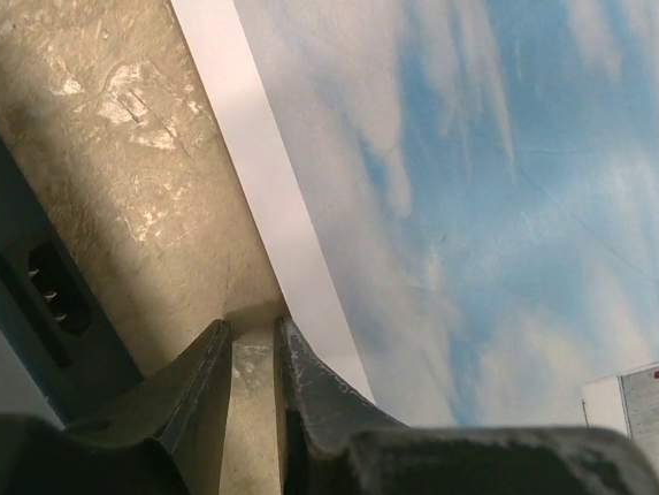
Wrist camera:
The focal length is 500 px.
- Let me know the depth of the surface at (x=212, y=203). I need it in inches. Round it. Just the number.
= 5
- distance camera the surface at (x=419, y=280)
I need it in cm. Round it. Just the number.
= 15
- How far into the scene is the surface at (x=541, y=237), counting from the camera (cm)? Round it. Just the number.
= 14
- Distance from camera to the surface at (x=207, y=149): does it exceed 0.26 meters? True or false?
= False.
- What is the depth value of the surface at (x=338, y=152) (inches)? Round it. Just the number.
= 5
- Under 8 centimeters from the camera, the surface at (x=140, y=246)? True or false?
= False.
